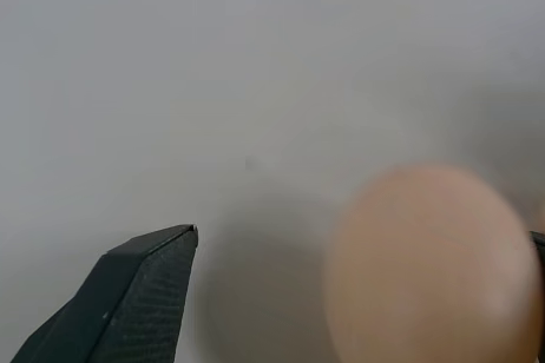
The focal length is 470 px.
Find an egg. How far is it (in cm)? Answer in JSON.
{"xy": [434, 295], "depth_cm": 7.4}
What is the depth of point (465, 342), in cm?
7.2
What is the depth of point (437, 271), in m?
0.07
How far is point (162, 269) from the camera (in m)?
0.08
